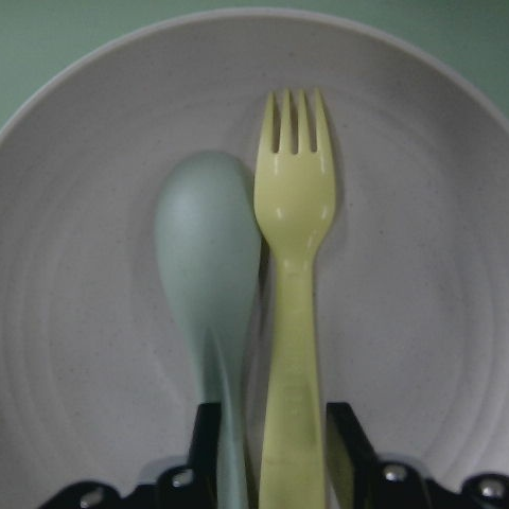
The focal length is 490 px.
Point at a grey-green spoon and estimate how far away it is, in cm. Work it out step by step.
Pixel: (208, 244)
Endpoints: (193, 154), (246, 470)
Apparent span = sqrt((246 - 193)^2 + (470 - 154)^2) = 320 px
Actual span ≈ 11.0 cm
Distance from the camera = focal length * actual span / apparent span = 490 * 11.0 / 320 = 16.8 cm
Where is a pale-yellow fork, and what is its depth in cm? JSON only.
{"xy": [296, 212], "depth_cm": 16.0}
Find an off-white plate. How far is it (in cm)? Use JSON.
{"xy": [446, 319], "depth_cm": 17.0}
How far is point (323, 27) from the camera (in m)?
0.149
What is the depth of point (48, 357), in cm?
17.1
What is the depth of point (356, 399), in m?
0.172
